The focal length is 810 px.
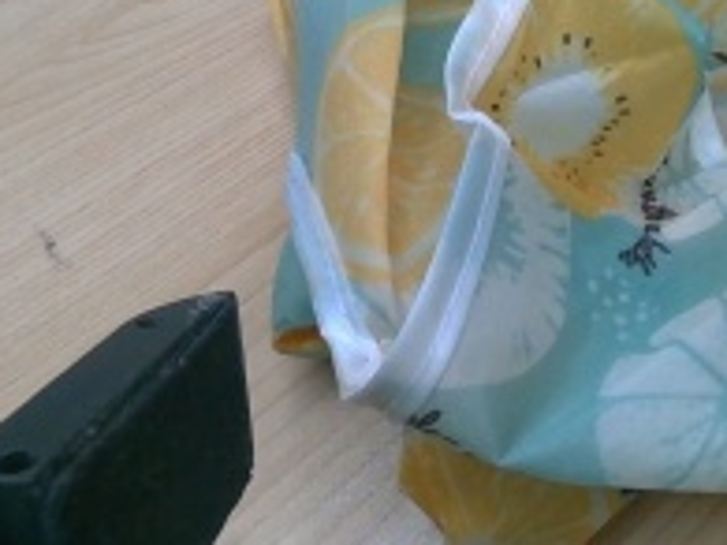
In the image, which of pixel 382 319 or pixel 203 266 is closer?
pixel 382 319

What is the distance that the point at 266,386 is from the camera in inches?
7.31

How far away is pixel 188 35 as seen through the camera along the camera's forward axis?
25.3cm

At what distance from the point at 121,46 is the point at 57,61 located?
20 mm

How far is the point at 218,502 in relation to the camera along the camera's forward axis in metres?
0.095

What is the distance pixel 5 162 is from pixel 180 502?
0.609ft

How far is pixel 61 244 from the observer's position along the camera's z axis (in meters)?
0.224

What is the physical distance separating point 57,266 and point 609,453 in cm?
15.5

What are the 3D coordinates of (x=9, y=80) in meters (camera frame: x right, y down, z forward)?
(-0.103, -0.057, 0.263)

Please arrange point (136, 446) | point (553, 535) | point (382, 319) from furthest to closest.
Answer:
point (553, 535)
point (382, 319)
point (136, 446)

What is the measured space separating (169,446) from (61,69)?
205 millimetres

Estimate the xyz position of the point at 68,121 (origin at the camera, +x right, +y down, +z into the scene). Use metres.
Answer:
(-0.081, -0.043, 0.247)

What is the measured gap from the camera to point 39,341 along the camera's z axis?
21.0 cm

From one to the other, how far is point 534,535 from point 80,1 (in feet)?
0.727

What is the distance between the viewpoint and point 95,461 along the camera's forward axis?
0.071 m

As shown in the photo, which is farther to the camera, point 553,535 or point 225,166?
point 225,166

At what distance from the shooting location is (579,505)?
140mm

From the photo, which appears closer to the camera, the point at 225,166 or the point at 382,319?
the point at 382,319

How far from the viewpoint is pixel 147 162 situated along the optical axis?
0.756ft

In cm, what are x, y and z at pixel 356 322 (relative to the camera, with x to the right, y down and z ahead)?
(0.0, 0.6, 9.9)

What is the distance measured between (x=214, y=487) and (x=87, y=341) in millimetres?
122

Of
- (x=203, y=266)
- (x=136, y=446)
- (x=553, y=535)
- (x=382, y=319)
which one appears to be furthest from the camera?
(x=203, y=266)

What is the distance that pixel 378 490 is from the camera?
0.545 feet
